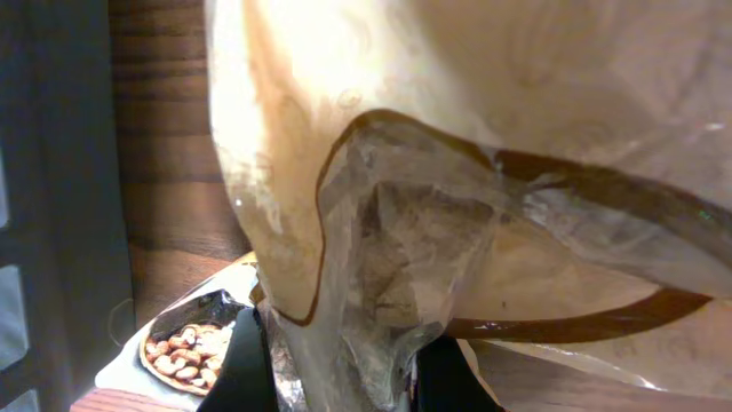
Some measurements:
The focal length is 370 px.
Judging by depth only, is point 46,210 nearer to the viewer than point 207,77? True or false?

true

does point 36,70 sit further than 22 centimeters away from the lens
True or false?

false

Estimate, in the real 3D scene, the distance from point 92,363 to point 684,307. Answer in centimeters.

Looks like 18.5 centimeters.

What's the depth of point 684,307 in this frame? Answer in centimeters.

Close to 10.4 centimeters.

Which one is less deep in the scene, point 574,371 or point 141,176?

Point 574,371 is nearer.

